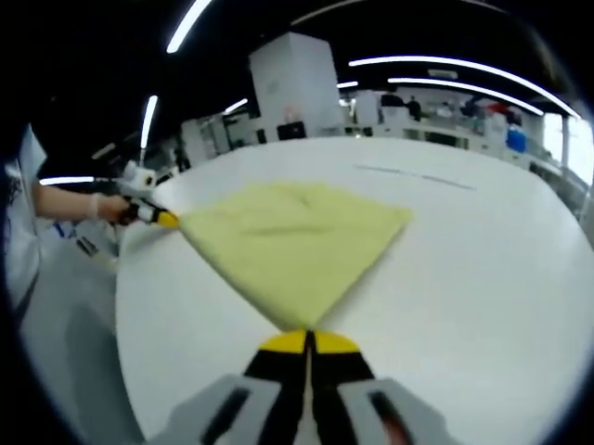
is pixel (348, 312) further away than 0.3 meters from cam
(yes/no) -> No.
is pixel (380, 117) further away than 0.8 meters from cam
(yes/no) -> Yes.
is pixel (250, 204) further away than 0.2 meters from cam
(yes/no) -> Yes.
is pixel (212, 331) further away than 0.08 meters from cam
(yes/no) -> Yes.
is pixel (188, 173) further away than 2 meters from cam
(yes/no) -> No.
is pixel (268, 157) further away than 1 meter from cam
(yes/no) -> No.
